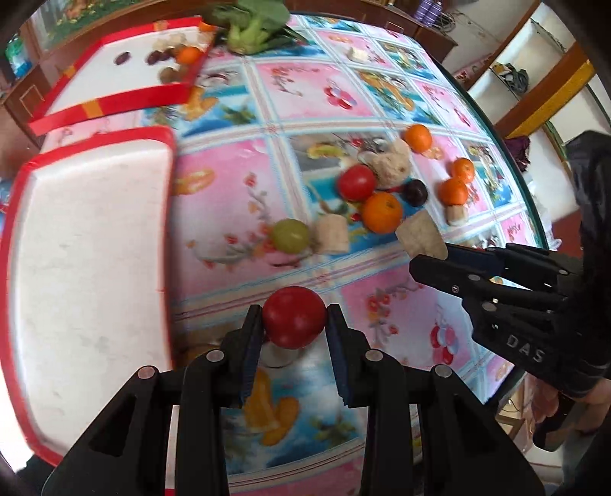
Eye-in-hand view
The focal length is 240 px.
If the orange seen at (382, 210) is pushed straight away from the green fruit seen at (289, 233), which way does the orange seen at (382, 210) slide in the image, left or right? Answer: Right
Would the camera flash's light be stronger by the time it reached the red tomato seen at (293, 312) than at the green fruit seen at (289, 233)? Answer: Yes
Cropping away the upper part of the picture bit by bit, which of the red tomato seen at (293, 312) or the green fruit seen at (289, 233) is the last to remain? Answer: The red tomato
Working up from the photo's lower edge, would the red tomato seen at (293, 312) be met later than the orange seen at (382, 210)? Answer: No
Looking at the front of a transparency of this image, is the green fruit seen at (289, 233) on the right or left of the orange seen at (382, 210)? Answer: Left
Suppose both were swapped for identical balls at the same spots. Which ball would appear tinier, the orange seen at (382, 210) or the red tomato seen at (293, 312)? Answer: The orange
